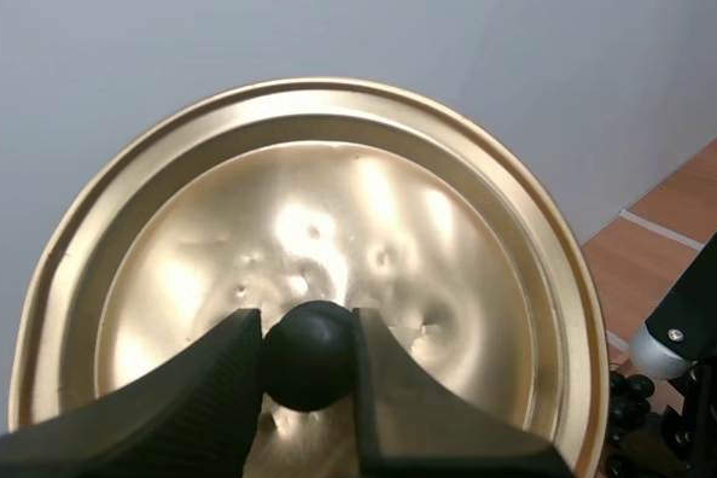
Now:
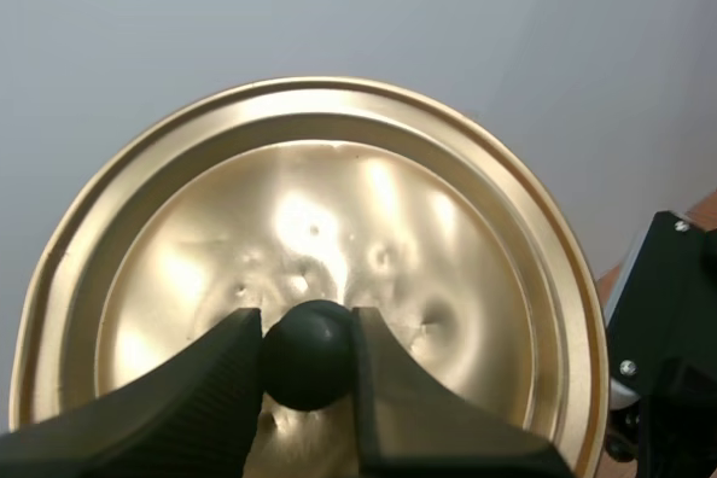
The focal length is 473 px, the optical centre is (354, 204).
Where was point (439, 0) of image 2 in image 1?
out of view
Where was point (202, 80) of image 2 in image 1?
[163, 34]
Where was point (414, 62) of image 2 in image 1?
[395, 14]
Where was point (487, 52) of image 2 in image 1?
[472, 4]
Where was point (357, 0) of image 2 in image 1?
out of view
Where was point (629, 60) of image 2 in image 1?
[619, 15]
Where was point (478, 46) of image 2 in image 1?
out of view
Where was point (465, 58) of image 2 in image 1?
[449, 11]
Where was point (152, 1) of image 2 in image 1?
out of view
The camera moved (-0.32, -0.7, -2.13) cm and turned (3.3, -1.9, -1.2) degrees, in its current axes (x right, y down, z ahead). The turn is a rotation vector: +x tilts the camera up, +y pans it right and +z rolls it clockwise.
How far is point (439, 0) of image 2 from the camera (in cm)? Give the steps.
Same point in image 1: out of view, so can't triangulate
Estimated depth ≈ 40.1 cm
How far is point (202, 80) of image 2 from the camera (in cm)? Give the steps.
Same point in image 1: (163, 34)
Lens distortion: small
Without the rotation = (163, 34) rotated by (-3.3, 1.9, 1.2) degrees = (188, 62)
Shift in y = 62 - 80 = -18 px
Pixels from centre = 62 - 204 = -142 px
Depth = (focal length * move down - pixels from centre * move ahead) / shift = (473 * (-0.7) - (-142) * (-2.13)) / (-18) = (-331.1 - 302.46) / (-18) = -633.56 / (-18) = 35.2 cm
